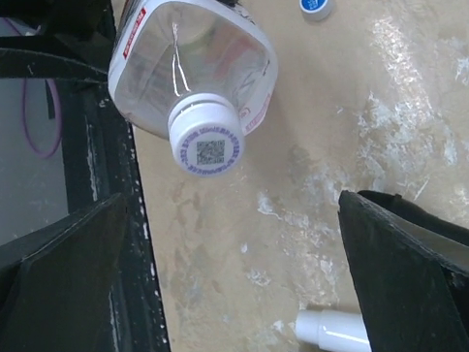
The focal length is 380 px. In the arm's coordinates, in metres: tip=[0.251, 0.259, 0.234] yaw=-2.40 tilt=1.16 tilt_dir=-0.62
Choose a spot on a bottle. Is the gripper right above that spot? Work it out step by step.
Bottle: at (193, 72)
Going straight down, the gripper lands at: (335, 226)
Error right in the picture ≈ -0.018 m
Error up in the picture ≈ 0.057 m
Picture right, in the arm's axes = (cos(yaw), sin(yaw)) = (cos(-2.40), sin(-2.40)) = (-0.737, -0.675)
Picture up, in the arm's axes = (-sin(yaw), cos(yaw)) = (0.675, -0.737)
Move = error right × picture right + error up × picture up = -0.018 × (-0.737, -0.675) + 0.057 × (0.675, -0.737) = (0.052, -0.030) m
Target = tip + move = (0.251, 0.259) + (0.052, -0.030) = (0.303, 0.229) m
Length of the move = √(0.052² + (-0.030)²) = 0.060 m
Lined up (within 0.02 m)? 0.060 ≥ 0.02, so no
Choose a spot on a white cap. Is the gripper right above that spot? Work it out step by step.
White cap: at (205, 135)
Going straight down, the gripper lands at: (335, 226)
Error right in the picture ≈ -0.005 m
Error up in the picture ≈ 0.024 m
Picture right, in the arm's axes = (cos(yaw), sin(yaw)) = (cos(-2.40), sin(-2.40)) = (-0.737, -0.675)
Picture up, in the arm's axes = (-sin(yaw), cos(yaw)) = (0.675, -0.737)
Move = error right × picture right + error up × picture up = -0.005 × (-0.737, -0.675) + 0.024 × (0.675, -0.737) = (0.020, -0.014) m
Target = tip + move = (0.251, 0.259) + (0.020, -0.014) = (0.271, 0.245) m
Length of the move = √(0.020² + (-0.014)²) = 0.024 m
Lined up (within 0.02 m)? 0.024 ≥ 0.02, so no
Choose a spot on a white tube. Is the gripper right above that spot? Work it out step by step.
White tube: at (339, 333)
Going straight down, the gripper lands at: (335, 226)
Error right in the picture ≈ 0.004 m
Error up in the picture ≈ -0.085 m
Picture right, in the arm's axes = (cos(yaw), sin(yaw)) = (cos(-2.40), sin(-2.40)) = (-0.737, -0.675)
Picture up, in the arm's axes = (-sin(yaw), cos(yaw)) = (0.675, -0.737)
Move = error right × picture right + error up × picture up = 0.004 × (-0.737, -0.675) + (-0.085) × (0.675, -0.737) = (-0.060, 0.060) m
Target = tip + move = (0.251, 0.259) + (-0.060, 0.060) = (0.191, 0.319) m
Length of the move = √((-0.060)² + 0.060²) = 0.085 m
Lined up (within 0.02 m)? 0.085 ≥ 0.02, so no
